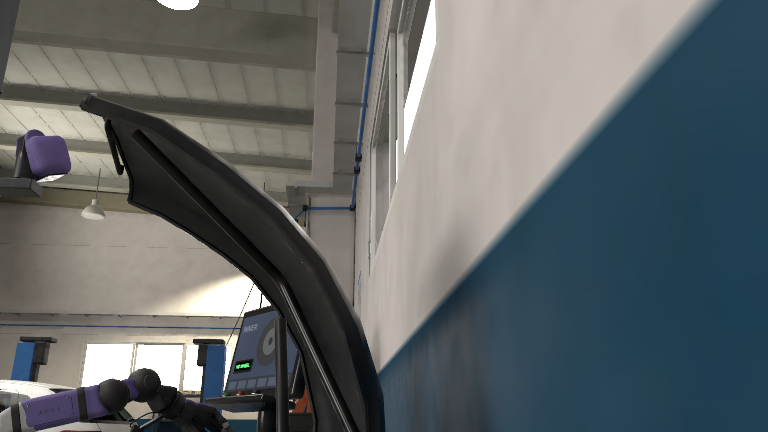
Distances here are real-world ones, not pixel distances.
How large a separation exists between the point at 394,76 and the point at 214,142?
1004.4cm

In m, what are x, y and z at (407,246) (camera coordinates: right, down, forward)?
(0.083, 0.107, 2.302)

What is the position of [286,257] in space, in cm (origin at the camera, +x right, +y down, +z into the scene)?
(-20.0, 8.5, 134.2)

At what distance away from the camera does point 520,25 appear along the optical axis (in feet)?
3.172

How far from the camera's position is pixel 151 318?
15065mm

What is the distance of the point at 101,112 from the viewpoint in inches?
43.68

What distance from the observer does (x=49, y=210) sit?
15.652 m

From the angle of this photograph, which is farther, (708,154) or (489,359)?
(489,359)

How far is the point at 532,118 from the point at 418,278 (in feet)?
3.768

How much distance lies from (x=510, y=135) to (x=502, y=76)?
118mm

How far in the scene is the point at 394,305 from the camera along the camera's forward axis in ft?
8.841

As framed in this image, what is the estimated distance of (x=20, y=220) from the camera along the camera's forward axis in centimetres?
1551.8

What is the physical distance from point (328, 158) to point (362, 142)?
1568 mm

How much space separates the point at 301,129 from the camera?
11368 millimetres

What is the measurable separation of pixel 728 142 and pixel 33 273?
16963 millimetres

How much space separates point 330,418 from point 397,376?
1.121 meters

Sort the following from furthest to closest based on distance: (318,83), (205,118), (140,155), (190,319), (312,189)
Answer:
(190,319) → (205,118) → (318,83) → (312,189) → (140,155)

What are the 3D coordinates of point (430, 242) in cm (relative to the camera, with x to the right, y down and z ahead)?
(12.6, 7.2, 177.5)

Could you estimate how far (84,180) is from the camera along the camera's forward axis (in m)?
14.914

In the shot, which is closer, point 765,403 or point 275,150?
point 765,403

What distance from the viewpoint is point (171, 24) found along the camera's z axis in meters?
8.015

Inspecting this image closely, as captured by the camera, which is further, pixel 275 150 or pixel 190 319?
pixel 190 319

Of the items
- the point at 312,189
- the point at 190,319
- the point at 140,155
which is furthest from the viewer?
the point at 190,319
